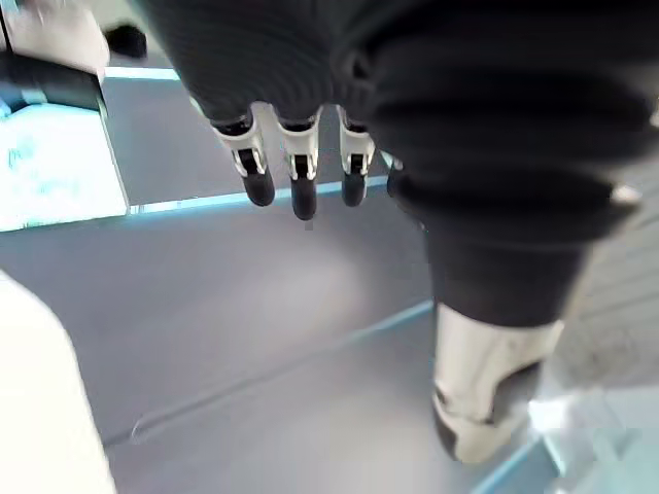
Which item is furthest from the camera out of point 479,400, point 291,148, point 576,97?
point 291,148

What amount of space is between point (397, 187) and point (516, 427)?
9.2 centimetres

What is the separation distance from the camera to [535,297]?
0.205ft

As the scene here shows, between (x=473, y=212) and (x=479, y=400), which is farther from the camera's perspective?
(x=479, y=400)

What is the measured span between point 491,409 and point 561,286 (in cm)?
3.9

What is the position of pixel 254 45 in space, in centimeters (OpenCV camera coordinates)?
(-1.7, -4.3, 6.4)

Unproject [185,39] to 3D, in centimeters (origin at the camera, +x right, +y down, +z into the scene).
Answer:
(-3.2, -4.6, 6.6)

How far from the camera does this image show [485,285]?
0.06 metres

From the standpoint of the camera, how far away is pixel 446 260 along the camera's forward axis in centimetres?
6.7

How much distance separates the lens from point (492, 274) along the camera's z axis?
0.06 meters

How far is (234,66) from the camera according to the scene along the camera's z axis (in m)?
0.07

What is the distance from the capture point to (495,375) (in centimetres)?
7.5

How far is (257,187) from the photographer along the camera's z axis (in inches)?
6.94

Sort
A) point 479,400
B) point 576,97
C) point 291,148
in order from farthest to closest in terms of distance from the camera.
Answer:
point 291,148
point 479,400
point 576,97

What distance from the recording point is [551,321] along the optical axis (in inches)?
2.57

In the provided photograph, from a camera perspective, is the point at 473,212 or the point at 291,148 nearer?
the point at 473,212

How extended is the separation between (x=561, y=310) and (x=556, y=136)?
36 mm

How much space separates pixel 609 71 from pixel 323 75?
4.9 centimetres

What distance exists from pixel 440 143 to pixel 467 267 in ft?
0.08

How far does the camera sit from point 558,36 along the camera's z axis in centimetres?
4.1

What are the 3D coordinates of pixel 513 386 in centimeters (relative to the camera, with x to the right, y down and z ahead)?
(4.2, 3.1, 7.4)

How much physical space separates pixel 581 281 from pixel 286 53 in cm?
7.5

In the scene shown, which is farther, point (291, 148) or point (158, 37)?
point (291, 148)
